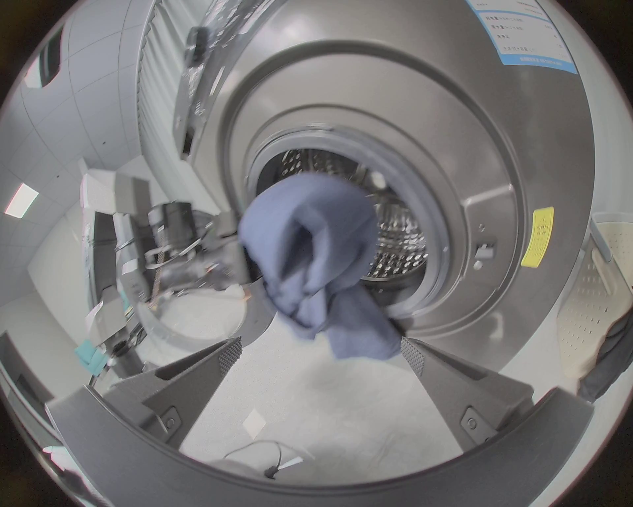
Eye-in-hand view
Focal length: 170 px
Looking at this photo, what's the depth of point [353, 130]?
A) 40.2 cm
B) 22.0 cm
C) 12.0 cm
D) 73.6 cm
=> C
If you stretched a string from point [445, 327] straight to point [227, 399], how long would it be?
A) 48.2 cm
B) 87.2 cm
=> B
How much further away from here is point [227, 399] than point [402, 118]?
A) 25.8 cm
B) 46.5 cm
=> B
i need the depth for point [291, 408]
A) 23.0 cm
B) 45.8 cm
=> B
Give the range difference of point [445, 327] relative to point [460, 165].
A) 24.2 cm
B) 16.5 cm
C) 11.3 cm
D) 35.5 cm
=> C
